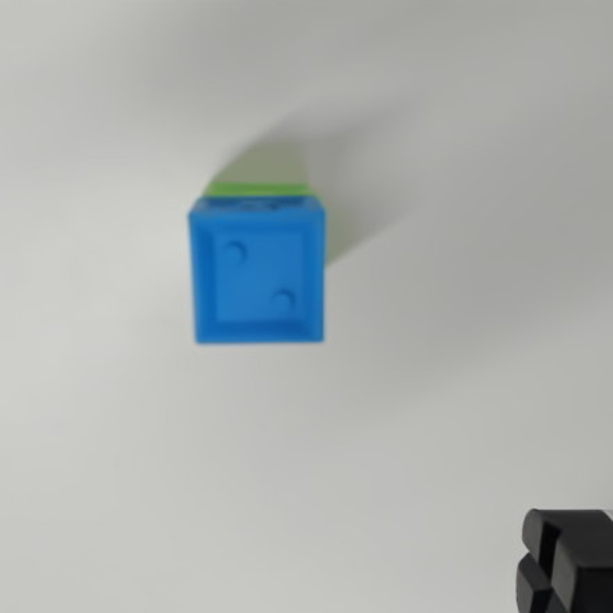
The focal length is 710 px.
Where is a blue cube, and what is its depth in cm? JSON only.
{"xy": [259, 247], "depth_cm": 28.1}
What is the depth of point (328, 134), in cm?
36.6
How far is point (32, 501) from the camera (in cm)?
43.2
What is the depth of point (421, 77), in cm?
35.8
